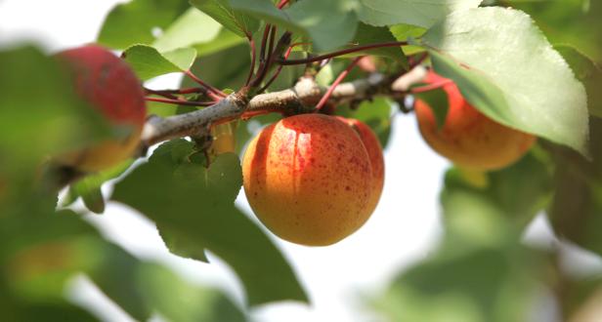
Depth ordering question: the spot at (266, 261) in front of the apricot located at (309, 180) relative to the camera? yes
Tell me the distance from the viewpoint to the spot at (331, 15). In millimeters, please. 366 mm
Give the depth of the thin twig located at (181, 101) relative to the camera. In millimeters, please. 422 mm
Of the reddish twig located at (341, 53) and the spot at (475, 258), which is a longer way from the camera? the reddish twig located at (341, 53)
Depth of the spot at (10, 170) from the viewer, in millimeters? 289 mm
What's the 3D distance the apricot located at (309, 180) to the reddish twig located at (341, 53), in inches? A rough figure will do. 2 in
